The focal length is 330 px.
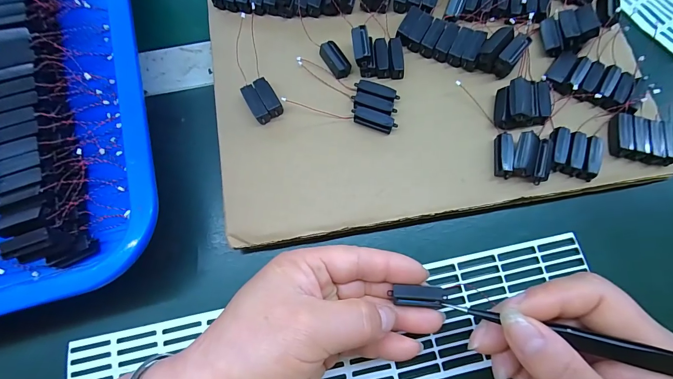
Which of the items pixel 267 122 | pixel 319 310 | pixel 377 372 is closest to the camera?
pixel 319 310

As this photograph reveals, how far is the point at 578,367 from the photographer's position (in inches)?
5.63

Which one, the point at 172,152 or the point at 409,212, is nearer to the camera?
the point at 409,212

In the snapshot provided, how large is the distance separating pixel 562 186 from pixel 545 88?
0.07m

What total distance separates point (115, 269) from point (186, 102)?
0.446 ft

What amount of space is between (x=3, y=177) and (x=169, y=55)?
0.14 metres

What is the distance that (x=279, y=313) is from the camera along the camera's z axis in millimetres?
151

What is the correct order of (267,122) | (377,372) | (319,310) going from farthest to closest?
(267,122) > (377,372) > (319,310)

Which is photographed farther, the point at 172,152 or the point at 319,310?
the point at 172,152

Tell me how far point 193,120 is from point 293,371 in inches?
7.55

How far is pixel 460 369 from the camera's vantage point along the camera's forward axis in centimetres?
20.4

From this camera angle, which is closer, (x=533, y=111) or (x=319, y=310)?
(x=319, y=310)

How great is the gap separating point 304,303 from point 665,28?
1.161 ft

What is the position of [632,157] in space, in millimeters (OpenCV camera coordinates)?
(196, -22, 222)

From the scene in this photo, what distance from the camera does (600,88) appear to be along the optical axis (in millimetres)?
228

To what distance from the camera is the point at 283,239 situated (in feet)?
0.70

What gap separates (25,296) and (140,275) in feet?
0.19

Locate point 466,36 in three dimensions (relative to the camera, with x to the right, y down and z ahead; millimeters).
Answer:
(94, -111, 241)

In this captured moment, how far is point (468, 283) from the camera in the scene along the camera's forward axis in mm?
221

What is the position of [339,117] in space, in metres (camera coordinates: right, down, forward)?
(0.002, -0.051, 0.234)

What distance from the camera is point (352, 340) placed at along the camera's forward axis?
0.15 meters

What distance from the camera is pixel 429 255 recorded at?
22.6 centimetres

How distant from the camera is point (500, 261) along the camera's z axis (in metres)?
0.23
